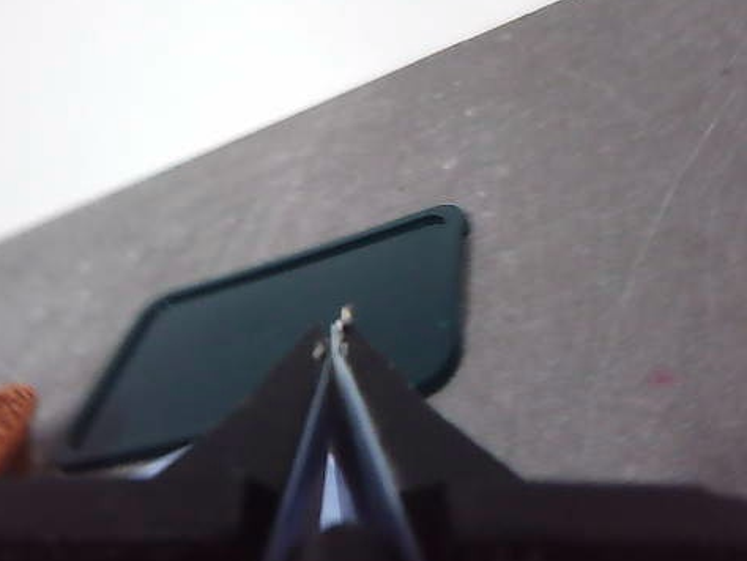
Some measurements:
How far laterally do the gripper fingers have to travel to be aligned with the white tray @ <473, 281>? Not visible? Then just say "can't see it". can't see it
Find a black tray and give the pixel. Not visible? Then just say "can't see it". <273, 333>
